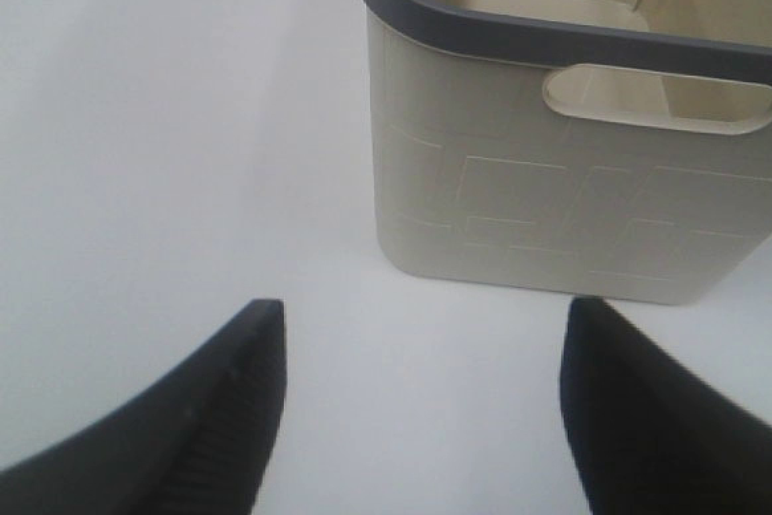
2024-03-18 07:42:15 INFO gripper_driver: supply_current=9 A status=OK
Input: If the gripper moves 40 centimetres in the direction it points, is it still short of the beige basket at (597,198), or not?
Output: no
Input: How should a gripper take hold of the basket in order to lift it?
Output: The gripper should close firmly on the basket's upper rim and lift slowly, keeping the basket as level as possible.
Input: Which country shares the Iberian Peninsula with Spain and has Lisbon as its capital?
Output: The country is Portugal.
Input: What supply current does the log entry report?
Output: 9 A
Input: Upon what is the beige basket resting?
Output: The beige basket is resting on a plain, pale surface.
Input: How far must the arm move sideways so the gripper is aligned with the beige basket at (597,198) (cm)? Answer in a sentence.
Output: Measured left/right from the fingertips, the beige basket at (597,198) sits 8.8 centimetres right.
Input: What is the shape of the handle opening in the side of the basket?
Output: The handle opening is an elongated slot with rounded ends.
